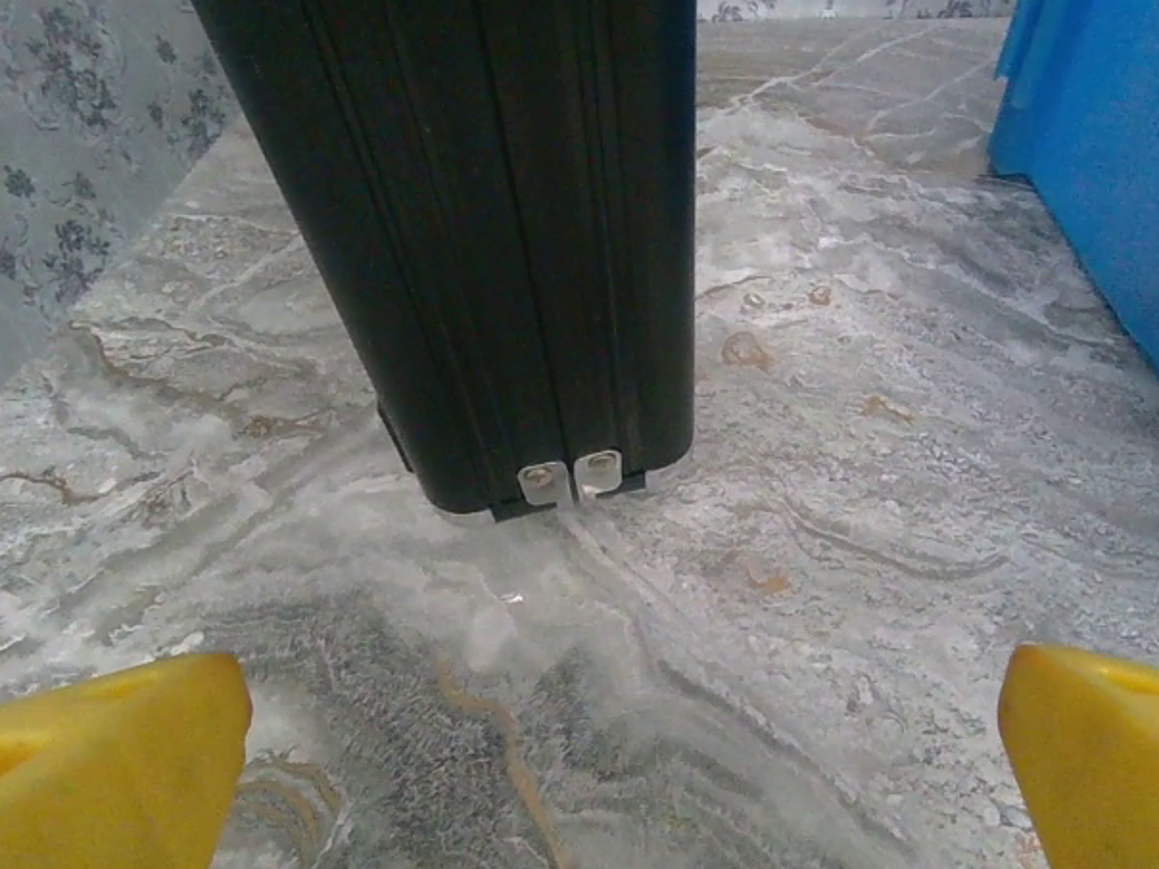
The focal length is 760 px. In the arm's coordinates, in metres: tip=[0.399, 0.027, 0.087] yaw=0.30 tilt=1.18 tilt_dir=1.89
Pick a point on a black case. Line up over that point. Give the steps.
Black case: pixel (473, 116)
Where the gripper would land: (641, 833)
Offset right in the picture: about -0.017 m
Offset up in the picture: about 0.061 m
Picture right, in the arm's axes = (cos(yaw), sin(yaw)) = (cos(0.30), sin(0.30)) = (0.955, 0.296)
Picture up, in the arm's axes = (-sin(yaw), cos(yaw)) = (-0.296, 0.955)
Move = offset right * picture right + offset up * picture up = -0.017 * (0.955, 0.296) + 0.061 * (-0.296, 0.955) = (-0.034, 0.053) m
Goal = tip + move = (0.399, 0.027) + (-0.034, 0.053) = (0.365, 0.080) m
Length of the move = sqrt((-0.034)^2 + 0.053^2) = 0.063 m
Lined up before the move (within 0.02 m)? 0.063 >= 0.02, so no
